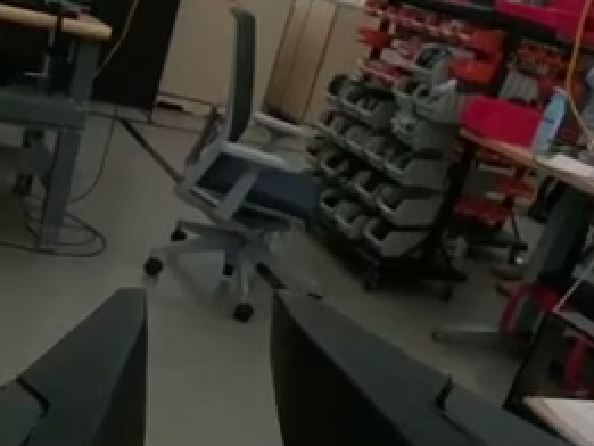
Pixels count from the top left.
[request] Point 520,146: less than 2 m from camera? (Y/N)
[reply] N
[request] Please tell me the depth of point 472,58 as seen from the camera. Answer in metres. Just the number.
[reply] 3.31
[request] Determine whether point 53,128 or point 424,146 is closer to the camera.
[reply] point 53,128
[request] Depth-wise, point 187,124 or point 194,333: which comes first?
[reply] point 194,333
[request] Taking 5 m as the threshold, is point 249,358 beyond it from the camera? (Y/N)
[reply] N
